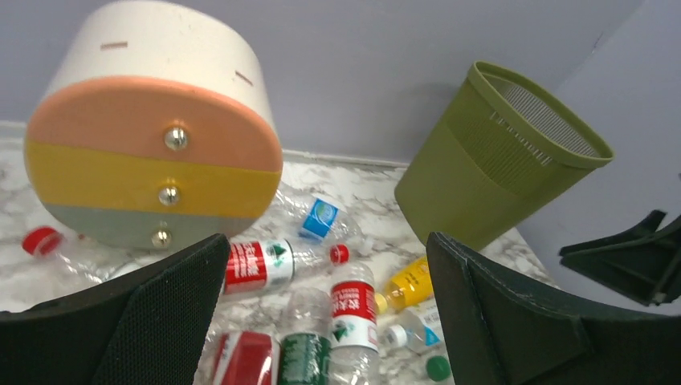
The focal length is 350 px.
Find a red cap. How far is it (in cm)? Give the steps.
Location: (41, 242)
Edges: (31, 231), (51, 250)
Size in pixels = √((51 - 31)² + (250 - 231)²) = 28 px
Physical size ≈ 2.8 cm
Distance = focal length · physical size / size in pixels = 350 · 2.8 / 28 = 35.0 cm
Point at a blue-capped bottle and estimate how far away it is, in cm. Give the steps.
Location: (324, 224)
Edges: (315, 241), (330, 202)
Size in pixels = √((330 - 315)² + (241 - 202)²) = 42 px
Physical size ≈ 6.6 cm
Distance = focal length · physical size / size in pixels = 350 · 6.6 / 42 = 55.0 cm
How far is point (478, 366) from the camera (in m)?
0.10
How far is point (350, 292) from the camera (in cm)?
46.4
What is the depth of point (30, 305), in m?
0.35
